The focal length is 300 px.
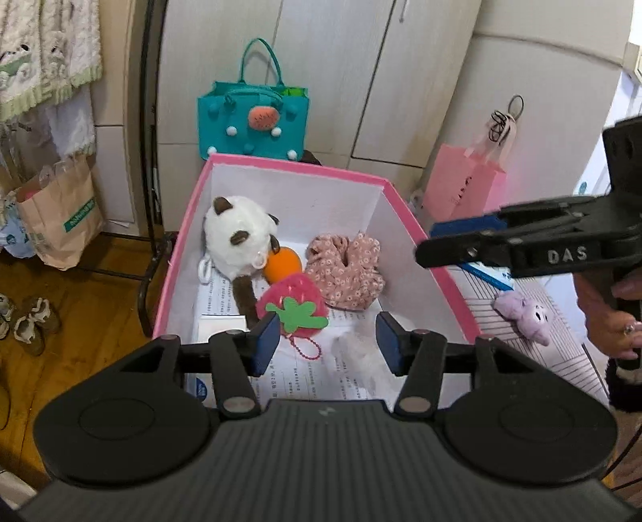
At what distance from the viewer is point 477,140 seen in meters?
0.85

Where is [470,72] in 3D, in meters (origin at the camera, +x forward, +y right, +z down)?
(0.924, 0.574, -0.685)

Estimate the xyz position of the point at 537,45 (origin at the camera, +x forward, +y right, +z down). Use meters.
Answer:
(0.582, 0.658, -0.625)

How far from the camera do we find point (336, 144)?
1052 mm

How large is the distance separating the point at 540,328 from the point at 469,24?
3.612ft

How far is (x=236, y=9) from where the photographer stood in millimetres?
654

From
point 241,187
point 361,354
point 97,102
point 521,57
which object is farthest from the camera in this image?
point 97,102

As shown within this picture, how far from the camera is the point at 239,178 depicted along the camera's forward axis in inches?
12.27

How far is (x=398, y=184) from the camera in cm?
124.0

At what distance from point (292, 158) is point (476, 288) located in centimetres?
61.6

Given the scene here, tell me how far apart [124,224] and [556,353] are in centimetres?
153.4

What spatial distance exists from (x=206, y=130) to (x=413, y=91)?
744 millimetres

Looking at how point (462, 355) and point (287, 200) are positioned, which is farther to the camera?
point (287, 200)

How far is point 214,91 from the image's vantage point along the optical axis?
27.26 inches

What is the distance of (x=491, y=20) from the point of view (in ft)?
2.47

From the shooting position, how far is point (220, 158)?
29.2 centimetres

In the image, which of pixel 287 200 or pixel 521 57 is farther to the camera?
pixel 521 57

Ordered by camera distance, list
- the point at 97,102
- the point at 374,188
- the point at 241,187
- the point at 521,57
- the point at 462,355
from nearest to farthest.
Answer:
the point at 462,355, the point at 241,187, the point at 374,188, the point at 521,57, the point at 97,102

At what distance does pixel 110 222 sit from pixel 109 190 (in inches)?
6.95

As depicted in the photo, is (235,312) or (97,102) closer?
(235,312)

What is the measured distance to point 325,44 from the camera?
798 millimetres

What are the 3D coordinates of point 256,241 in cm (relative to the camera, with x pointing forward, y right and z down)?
(27.8, -6.4, -0.6)

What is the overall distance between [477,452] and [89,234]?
1.21 m
